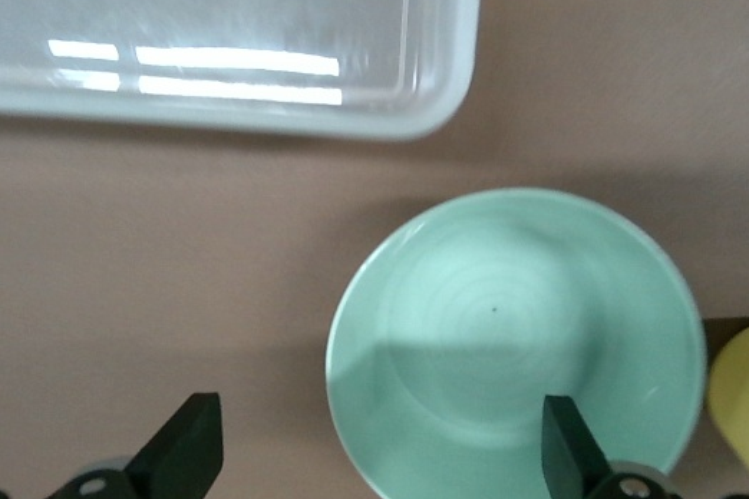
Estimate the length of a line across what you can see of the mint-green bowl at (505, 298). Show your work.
Actual size ≈ 12.0 cm
Edge pixels: (345, 445), (679, 273)
Size in pixels = sqrt((679 - 345)^2 + (445 - 273)^2) = 376 px
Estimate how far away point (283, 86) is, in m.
0.205
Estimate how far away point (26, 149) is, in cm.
20.6
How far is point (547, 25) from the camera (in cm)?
20.1
